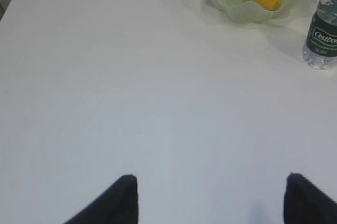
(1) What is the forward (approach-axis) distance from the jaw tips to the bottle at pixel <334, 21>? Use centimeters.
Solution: 33.9cm
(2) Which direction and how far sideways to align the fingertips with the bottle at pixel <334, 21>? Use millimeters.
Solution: right 168mm
